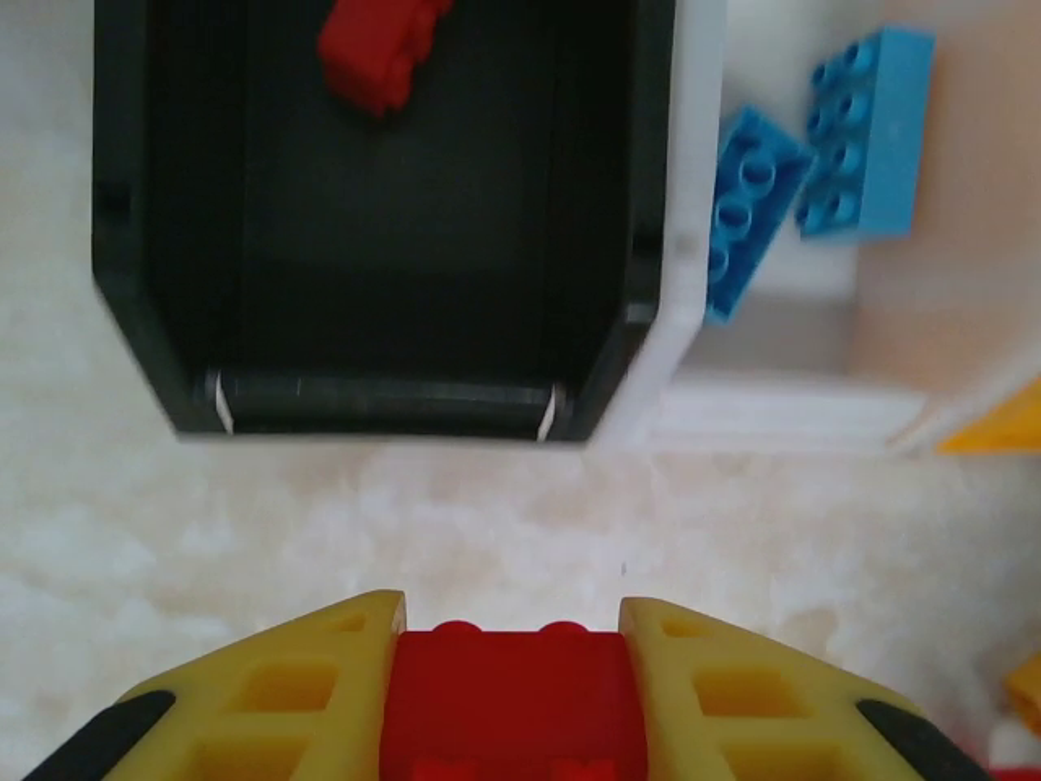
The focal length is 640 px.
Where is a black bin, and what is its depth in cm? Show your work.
Location: (163, 324)
Opposite edges: (93, 219), (711, 224)
Apparent size = sqrt((711 - 93)^2 + (224 - 219)^2) = 618 px
Actual size ≈ 13.2 cm
Depth = focal length * actual size / apparent size = 640 * 13.2 / 618 = 13.7 cm
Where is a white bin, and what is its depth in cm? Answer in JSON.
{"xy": [783, 392], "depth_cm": 19.4}
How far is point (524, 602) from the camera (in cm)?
23.3
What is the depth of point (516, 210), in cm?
21.6
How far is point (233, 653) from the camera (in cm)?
7.2
